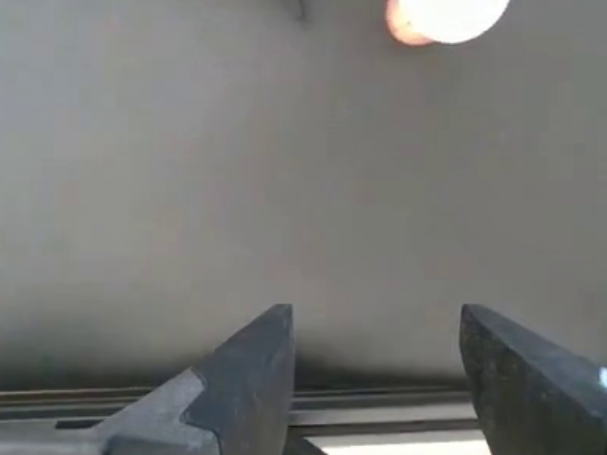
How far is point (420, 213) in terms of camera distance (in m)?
0.199

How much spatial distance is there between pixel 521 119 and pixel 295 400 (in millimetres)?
147

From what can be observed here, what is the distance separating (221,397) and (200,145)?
14.3 centimetres

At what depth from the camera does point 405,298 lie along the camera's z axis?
21.0 cm

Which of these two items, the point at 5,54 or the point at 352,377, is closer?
the point at 5,54

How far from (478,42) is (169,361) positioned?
0.181m

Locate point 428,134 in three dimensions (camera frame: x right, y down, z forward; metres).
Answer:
(0.048, -0.035, 0.190)

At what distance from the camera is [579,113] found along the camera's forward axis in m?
0.186

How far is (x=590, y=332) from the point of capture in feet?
0.694

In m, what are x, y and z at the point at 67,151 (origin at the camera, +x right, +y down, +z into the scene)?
(-0.091, -0.029, 0.197)

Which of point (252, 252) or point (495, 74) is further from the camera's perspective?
point (252, 252)

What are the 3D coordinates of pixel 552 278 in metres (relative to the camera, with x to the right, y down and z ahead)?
(0.105, 0.022, 0.206)

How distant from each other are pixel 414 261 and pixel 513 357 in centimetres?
12.9

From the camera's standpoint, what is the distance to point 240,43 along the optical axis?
0.183 metres

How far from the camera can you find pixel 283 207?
20.0 cm

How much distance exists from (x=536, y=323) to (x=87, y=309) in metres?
0.194

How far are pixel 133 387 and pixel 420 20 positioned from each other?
0.624 feet

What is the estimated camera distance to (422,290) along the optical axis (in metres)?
0.209

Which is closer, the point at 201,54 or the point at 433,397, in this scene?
the point at 201,54

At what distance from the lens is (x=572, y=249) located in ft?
0.661

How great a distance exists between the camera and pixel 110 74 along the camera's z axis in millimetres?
188
